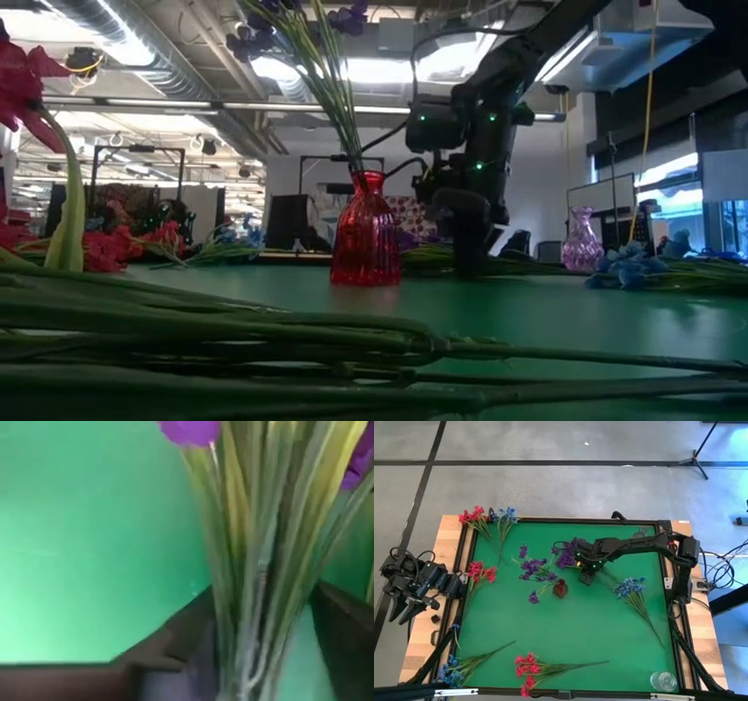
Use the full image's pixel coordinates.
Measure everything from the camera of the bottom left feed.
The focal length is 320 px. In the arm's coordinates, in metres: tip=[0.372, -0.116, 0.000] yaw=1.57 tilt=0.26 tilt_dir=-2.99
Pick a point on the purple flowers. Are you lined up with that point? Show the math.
Purple flowers: pixel (314, 517)
Going straight down, the gripper lands at: (264, 599)
Gap right in the image ≈ 0.013 m
Gap up in the image ≈ 0.029 m
Image right, in the arm's axes = (cos(yaw), sin(yaw)) = (cos(1.57), sin(1.57)) = (0.001, 1.000)
Image up, in the arm's axes = (-sin(yaw), cos(yaw)) = (-1.000, 0.001)
Move = gap right * image right + gap up * image up = 0.013 * (0.001, 1.000) + 0.029 * (-1.000, 0.001) = (-0.029, 0.013) m
Target = tip + move = (0.372, -0.116) + (-0.029, 0.013) = (0.343, -0.103) m
Length of the move = sqrt((-0.029)^2 + 0.013^2) = 0.032 m
Lined up (within 0.02 m)? 0.032 >= 0.02, so no
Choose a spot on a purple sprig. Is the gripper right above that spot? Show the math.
Purple sprig: pixel (275, 517)
Going straight down, the gripper lands at: (264, 599)
Gap right in the image ≈ 0.002 m
Gap up in the image ≈ 0.029 m
Image right, in the arm's axes = (cos(yaw), sin(yaw)) = (cos(1.57), sin(1.57)) = (0.001, 1.000)
Image up, in the arm's axes = (-sin(yaw), cos(yaw)) = (-1.000, 0.001)
Move = gap right * image right + gap up * image up = 0.002 * (0.001, 1.000) + 0.029 * (-1.000, 0.001) = (-0.029, 0.002) m
Target = tip + move = (0.372, -0.116) + (-0.029, 0.002) = (0.343, -0.114) m
Length of the move = sqrt((-0.029)^2 + 0.002^2) = 0.029 m
Lined up (within 0.02 m)? 0.029 >= 0.02, so no
